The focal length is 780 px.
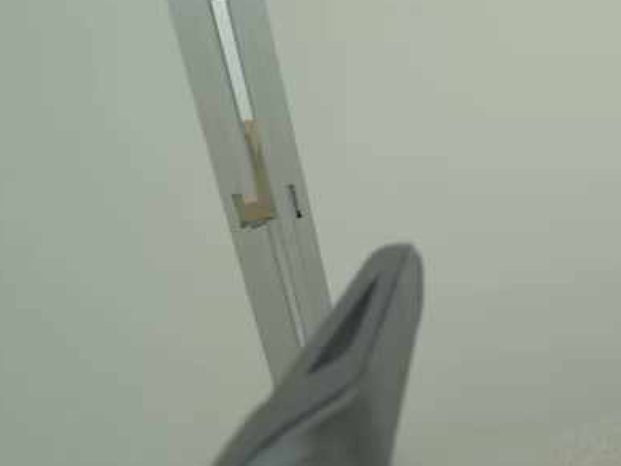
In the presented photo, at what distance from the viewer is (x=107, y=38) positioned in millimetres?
783

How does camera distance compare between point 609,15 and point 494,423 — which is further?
point 494,423

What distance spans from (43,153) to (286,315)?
27.4 cm

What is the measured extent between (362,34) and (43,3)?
0.912 ft

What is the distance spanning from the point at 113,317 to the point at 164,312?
0.152ft

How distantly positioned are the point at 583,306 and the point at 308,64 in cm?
41.4

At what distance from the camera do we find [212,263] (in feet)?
2.790

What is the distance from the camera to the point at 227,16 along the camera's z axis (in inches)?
30.84

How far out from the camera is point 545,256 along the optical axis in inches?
33.74

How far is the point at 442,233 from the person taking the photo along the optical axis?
2.765ft

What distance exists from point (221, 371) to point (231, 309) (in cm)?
7.0

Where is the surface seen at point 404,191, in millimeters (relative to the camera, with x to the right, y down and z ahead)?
(97, -43, 829)

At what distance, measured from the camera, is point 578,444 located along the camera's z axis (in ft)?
1.637

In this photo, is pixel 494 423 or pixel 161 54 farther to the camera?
pixel 494 423

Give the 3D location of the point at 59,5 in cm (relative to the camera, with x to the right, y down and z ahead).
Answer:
(-21.5, -20.3, 77.3)

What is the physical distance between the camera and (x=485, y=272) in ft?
2.820

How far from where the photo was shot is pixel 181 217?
836 mm

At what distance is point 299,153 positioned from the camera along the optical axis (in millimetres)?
815

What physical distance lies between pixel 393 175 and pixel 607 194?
246 millimetres

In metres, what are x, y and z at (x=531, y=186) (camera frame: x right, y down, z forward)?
(0.237, -0.050, 0.833)
